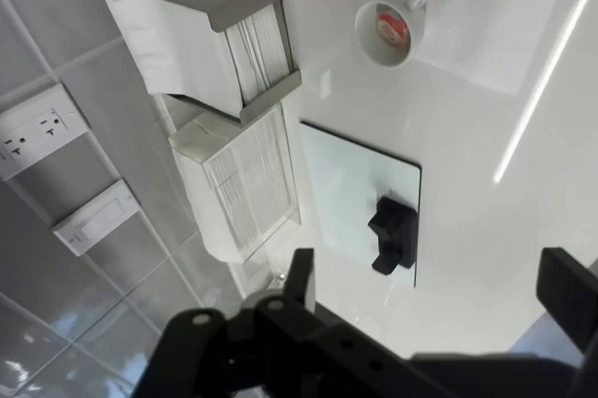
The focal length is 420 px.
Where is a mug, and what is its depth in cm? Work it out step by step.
Position in the image: (404, 38)
Edge pixels: (355, 34), (424, 34)
Size in the image = 424 − 355 = 69 px
Real size ≈ 6.1 cm
Distance = focal length × real size / size in the image = 420 × 6.1 / 69 = 37.1 cm
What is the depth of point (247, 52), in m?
0.464
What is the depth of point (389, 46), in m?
0.388
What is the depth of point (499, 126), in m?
0.416
